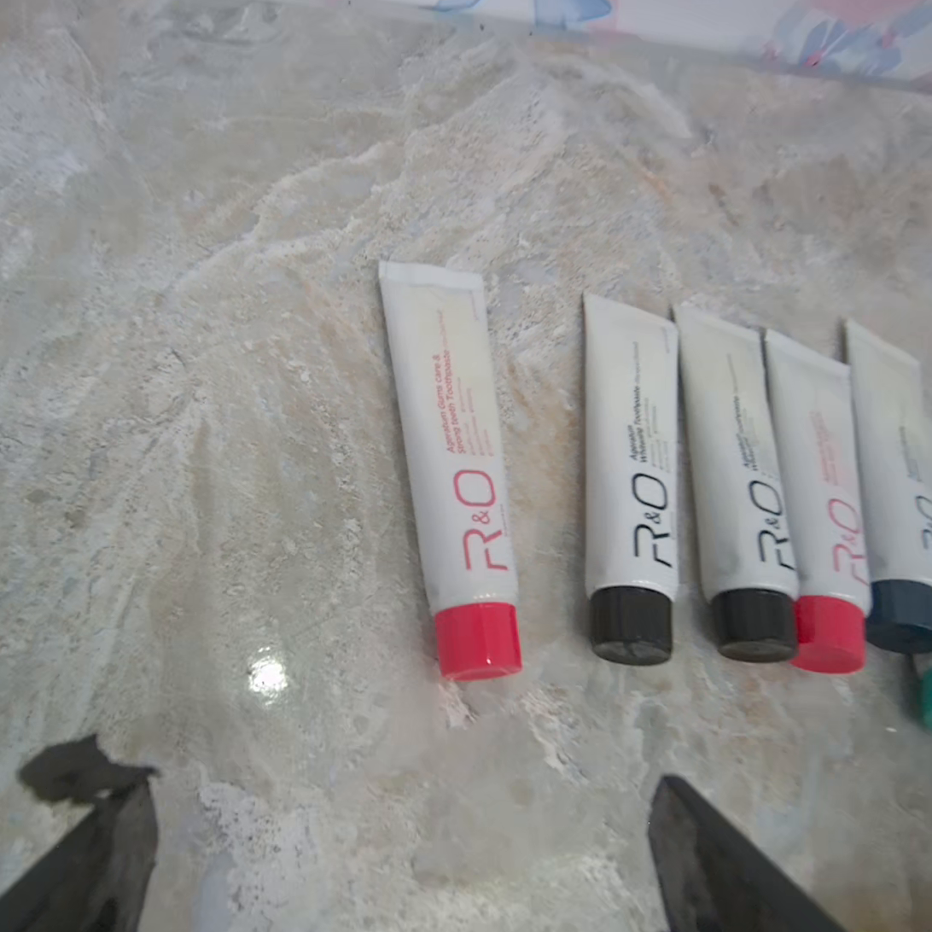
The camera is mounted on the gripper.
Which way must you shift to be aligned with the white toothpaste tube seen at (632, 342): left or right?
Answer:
Right
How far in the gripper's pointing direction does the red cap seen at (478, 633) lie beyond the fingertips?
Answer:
7.5 cm
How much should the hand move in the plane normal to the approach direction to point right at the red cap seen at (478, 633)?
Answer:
2.1 cm right / 3.5 cm down
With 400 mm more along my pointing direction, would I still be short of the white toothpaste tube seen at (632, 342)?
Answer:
No
